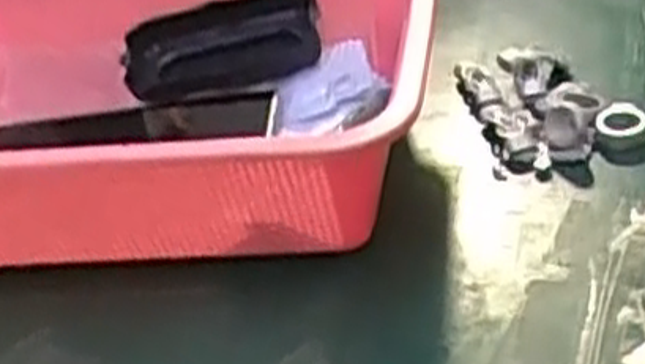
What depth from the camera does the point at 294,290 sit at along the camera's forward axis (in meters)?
0.52

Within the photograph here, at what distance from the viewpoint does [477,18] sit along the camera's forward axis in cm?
70.6

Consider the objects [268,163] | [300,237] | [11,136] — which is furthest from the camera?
[11,136]

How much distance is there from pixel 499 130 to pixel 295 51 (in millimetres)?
116

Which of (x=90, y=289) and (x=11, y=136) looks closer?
(x=90, y=289)

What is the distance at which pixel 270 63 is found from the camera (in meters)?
0.61

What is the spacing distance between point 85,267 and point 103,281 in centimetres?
1.1

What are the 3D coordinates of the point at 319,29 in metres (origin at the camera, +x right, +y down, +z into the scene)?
(-0.001, -0.082, 0.616)

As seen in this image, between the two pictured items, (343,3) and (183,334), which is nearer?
(183,334)

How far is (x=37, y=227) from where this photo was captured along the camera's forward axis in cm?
52.7

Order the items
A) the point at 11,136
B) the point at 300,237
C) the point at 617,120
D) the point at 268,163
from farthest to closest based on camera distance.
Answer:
the point at 11,136 > the point at 617,120 > the point at 300,237 > the point at 268,163

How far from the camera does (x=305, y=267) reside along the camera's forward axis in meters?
0.53

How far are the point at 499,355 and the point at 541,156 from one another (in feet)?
0.47

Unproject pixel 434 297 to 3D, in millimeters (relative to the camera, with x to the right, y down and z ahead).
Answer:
(49, 50, 491)

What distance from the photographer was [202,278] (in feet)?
1.75

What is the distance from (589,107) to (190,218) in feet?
0.71

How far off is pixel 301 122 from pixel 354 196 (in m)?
0.11

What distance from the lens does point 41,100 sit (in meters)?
0.66

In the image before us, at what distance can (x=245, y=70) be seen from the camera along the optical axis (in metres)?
0.62

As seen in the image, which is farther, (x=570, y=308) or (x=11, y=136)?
(x=11, y=136)

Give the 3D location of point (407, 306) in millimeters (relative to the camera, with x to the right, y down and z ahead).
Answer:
(37, 54, 489)

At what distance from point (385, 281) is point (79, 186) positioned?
140 millimetres

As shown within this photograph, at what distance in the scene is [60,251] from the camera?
539 millimetres
